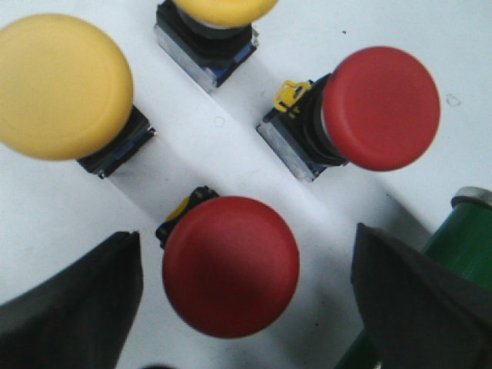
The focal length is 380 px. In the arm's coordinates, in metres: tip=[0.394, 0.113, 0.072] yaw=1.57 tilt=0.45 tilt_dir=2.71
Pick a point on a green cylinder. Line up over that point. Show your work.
Green cylinder: at (461, 246)
Spot straight below the gripper: (245, 276)
Error right in the image ≈ 0.072 m
Error up in the image ≈ 0.011 m
Image right, in the arm's axes = (cos(yaw), sin(yaw)) = (cos(1.57), sin(1.57)) = (0.001, 1.000)
Image up, in the arm's axes = (-sin(yaw), cos(yaw)) = (-1.000, 0.001)
Move = error right · image right + error up · image up = 0.072 · (0.001, 1.000) + 0.011 · (-1.000, 0.001) = (-0.011, 0.072) m
New position = tip + move = (0.394, 0.113) + (-0.011, 0.072) = (0.383, 0.185) m
Length of the move = √((-0.011)² + 0.072²) = 0.073 m
Lined up already (within 0.02 m)? 0.073 ≥ 0.02, so no
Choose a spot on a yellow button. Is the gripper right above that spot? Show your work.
Yellow button: at (62, 87)
Spot straight below the gripper: (245, 276)
Error right in the image ≈ -0.052 m
Error up in the image ≈ 0.051 m
Image right, in the arm's axes = (cos(yaw), sin(yaw)) = (cos(1.57), sin(1.57)) = (0.001, 1.000)
Image up, in the arm's axes = (-sin(yaw), cos(yaw)) = (-1.000, 0.001)
Move = error right · image right + error up · image up = -0.052 · (0.001, 1.000) + 0.051 · (-1.000, 0.001) = (-0.051, -0.052) m
New position = tip + move = (0.394, 0.113) + (-0.051, -0.052) = (0.343, 0.061) m
Length of the move = √((-0.051)² + (-0.052)²) = 0.073 m
Lined up (within 0.02 m)? 0.073 ≥ 0.02, so no
